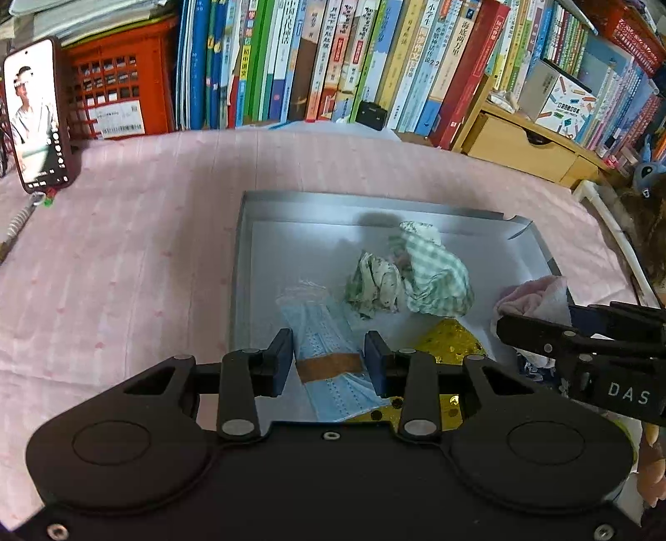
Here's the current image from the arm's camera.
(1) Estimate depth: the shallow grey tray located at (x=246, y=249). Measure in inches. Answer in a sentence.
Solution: It's roughly 8.3 inches from the lens.
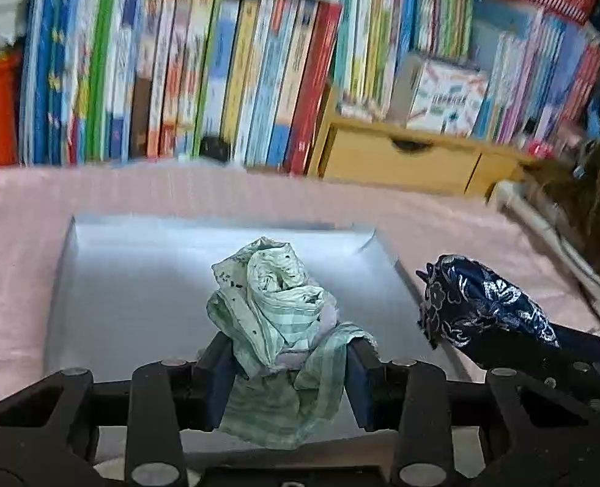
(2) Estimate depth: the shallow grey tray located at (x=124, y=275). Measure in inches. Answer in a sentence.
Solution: It's roughly 14.3 inches from the lens.
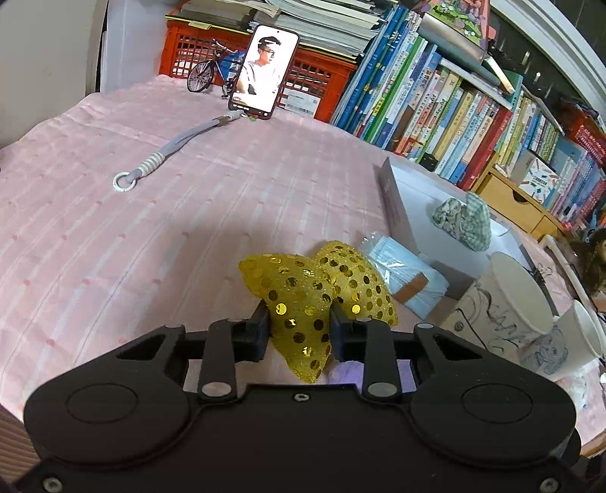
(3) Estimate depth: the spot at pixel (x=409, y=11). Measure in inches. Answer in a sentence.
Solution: It's roughly 14.1 inches from the lens.
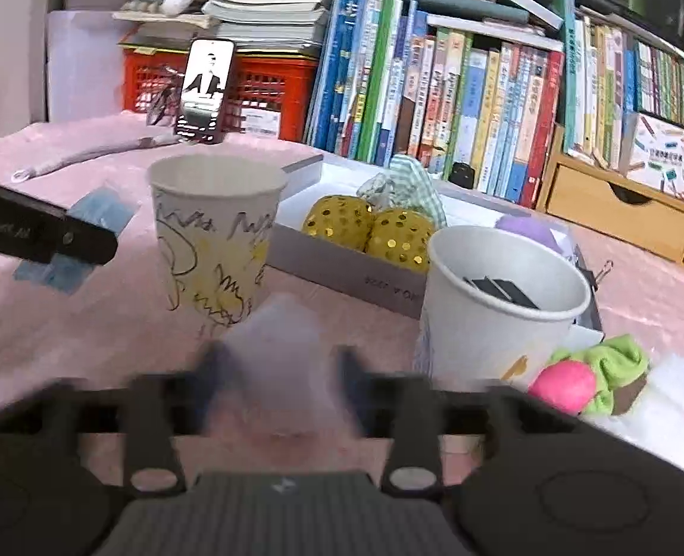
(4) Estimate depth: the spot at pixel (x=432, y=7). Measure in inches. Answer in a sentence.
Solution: It's roughly 21.5 inches from the lens.
